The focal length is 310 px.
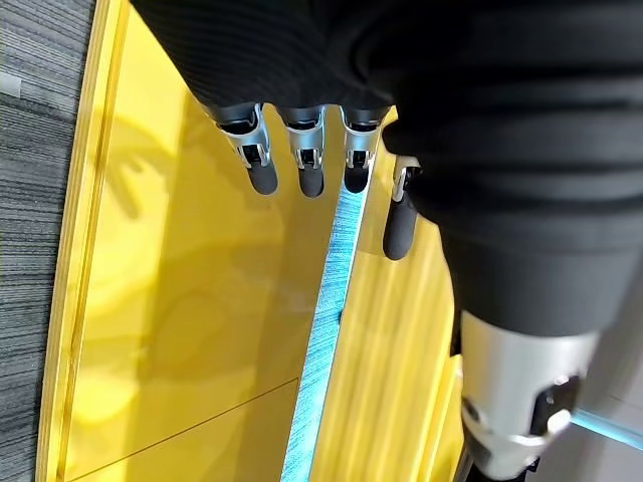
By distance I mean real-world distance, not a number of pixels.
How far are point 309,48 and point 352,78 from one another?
0.011m

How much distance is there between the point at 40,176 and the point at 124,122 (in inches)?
7.11

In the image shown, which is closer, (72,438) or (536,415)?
(536,415)

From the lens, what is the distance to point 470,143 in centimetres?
4.9

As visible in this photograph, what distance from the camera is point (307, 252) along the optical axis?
0.548 meters

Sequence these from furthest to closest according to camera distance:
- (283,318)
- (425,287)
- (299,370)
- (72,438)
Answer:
(299,370) → (283,318) → (72,438) → (425,287)

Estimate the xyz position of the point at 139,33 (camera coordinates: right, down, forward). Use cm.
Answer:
(-17.6, -21.0, 29.2)

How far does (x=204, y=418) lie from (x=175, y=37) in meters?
0.475

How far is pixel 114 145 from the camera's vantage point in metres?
0.292

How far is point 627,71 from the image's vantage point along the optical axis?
0.038 metres

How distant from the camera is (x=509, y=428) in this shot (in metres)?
0.067

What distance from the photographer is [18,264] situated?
379mm

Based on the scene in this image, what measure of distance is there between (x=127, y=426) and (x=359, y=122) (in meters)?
0.403

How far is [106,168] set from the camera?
0.292 m

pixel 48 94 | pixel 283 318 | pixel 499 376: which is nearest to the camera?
pixel 499 376

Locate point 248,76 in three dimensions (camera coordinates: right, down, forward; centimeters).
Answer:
(-2.0, -4.5, 7.8)

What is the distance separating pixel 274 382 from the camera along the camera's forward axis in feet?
1.791

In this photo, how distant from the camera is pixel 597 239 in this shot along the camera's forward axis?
0.153ft

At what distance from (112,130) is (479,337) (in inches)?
13.75

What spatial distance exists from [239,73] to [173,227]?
1.017 ft

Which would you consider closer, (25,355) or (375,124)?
(375,124)

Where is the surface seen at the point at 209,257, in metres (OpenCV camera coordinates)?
(-0.148, -0.002, 0.392)

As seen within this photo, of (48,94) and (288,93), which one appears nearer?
(288,93)
